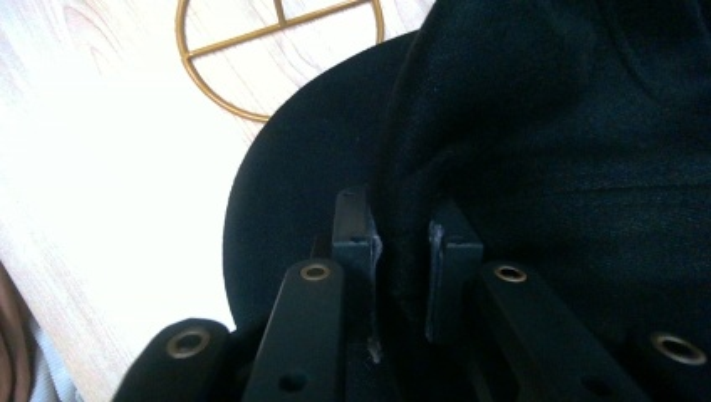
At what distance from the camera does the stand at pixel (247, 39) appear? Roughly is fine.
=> The depth is 28 cm.
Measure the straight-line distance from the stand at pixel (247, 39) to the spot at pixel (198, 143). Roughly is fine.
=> ~9 cm
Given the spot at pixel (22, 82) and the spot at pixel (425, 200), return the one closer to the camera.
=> I'd say the spot at pixel (425, 200).
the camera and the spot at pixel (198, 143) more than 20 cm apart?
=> Yep
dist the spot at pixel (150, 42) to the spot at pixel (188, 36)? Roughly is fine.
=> That's roughly 3 cm.
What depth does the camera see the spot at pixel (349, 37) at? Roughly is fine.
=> Roughly 29 cm.
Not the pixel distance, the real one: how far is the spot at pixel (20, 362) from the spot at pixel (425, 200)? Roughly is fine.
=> About 35 cm apart.
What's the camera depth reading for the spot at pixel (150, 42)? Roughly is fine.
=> That's 28 cm.
